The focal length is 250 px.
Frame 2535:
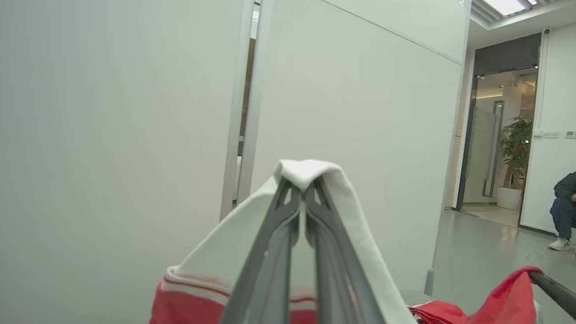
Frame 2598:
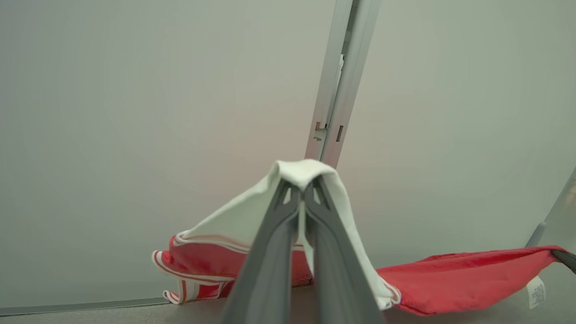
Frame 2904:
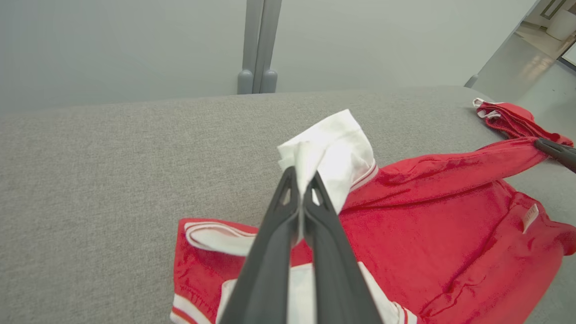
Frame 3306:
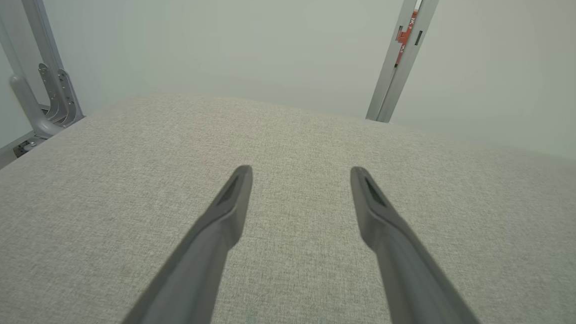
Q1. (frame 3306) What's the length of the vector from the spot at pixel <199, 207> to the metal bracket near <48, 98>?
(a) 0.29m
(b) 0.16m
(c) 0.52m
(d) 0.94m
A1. d

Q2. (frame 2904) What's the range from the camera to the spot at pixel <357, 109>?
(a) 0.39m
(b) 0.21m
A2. a

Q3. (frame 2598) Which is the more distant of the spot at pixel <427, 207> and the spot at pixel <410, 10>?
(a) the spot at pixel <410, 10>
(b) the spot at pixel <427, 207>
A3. b

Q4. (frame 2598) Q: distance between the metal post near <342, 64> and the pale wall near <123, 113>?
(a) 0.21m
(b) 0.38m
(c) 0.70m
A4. b

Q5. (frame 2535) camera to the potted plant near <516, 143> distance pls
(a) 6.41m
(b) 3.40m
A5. b

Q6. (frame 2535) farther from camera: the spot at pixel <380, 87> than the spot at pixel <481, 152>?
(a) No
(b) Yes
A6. a

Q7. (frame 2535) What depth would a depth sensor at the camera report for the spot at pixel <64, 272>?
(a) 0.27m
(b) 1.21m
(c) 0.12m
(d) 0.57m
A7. d

